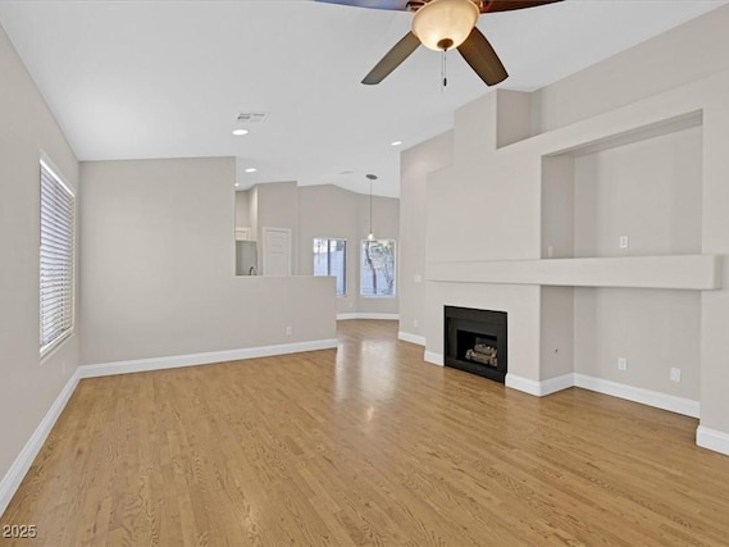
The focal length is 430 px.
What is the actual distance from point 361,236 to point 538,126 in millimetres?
6974

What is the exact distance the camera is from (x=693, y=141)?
11.9 feet

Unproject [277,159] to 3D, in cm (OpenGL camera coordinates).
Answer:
(-140, 183, -695)

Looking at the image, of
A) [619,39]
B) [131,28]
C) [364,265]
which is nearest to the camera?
[131,28]

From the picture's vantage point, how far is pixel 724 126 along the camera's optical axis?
3.05 meters

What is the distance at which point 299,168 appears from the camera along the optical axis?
7.88 m

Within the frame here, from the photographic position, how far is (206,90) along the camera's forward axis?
150 inches

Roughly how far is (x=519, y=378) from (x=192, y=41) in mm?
4278

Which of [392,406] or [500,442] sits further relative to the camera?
[392,406]

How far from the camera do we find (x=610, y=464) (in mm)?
2854

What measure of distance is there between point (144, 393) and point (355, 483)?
9.95ft

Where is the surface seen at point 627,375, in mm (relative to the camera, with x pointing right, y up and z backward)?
(2627, -1026, -4246)

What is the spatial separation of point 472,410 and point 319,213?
7.81 metres

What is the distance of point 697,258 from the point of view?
312cm

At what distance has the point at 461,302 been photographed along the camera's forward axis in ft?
18.0

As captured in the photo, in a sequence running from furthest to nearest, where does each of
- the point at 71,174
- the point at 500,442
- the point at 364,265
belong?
the point at 364,265 → the point at 71,174 → the point at 500,442

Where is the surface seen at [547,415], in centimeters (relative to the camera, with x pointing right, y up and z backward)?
(164, -127, -382)

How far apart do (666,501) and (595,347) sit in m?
2.35

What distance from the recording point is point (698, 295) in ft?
12.0

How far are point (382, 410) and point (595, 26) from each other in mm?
3813

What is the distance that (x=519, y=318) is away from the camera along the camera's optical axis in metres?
4.66

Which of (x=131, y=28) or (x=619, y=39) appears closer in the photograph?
(x=131, y=28)

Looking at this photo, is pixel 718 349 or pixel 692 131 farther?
pixel 692 131
